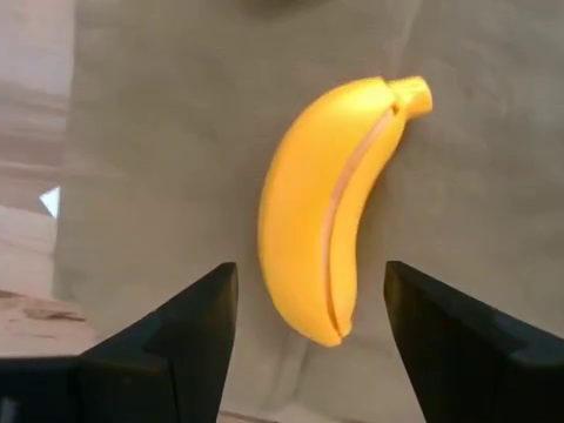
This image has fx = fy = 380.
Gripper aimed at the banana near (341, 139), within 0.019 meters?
No
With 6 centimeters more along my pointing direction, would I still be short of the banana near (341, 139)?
No
